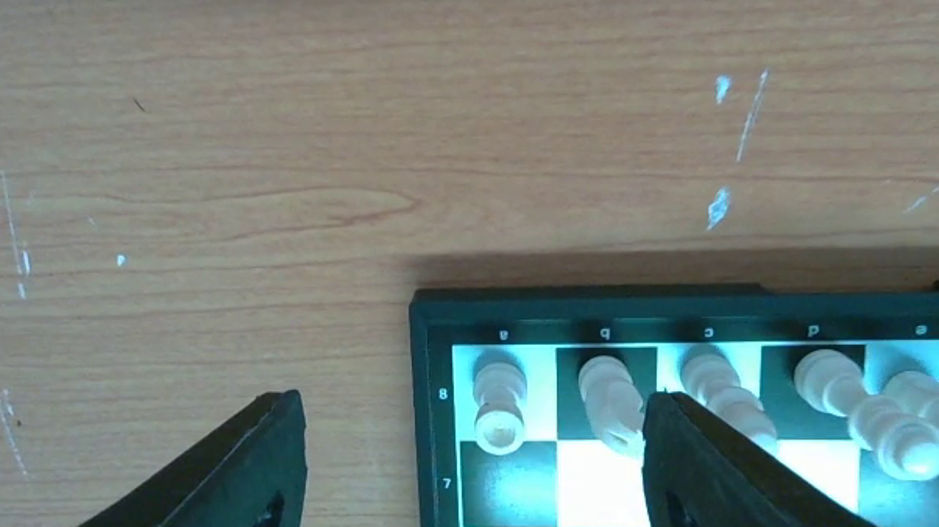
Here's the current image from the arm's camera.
Query: What's the left-right and up-down distance between where the gripper is pointing and the pawn @ (908, 445) (centimeters)? Answer in JSON. Positive means right and down.
Result: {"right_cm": 10.1, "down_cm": 3.7}
Query: Side offset from my fingertips to the board @ (551, 510) (centimeters)? Answer in JSON. Use signs: + is right.
Result: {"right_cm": 2.5}
Query: How far to go forward till I'm level with the board @ (551, 510) (centimeters)? Answer in JSON.
Result: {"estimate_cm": 6.8}
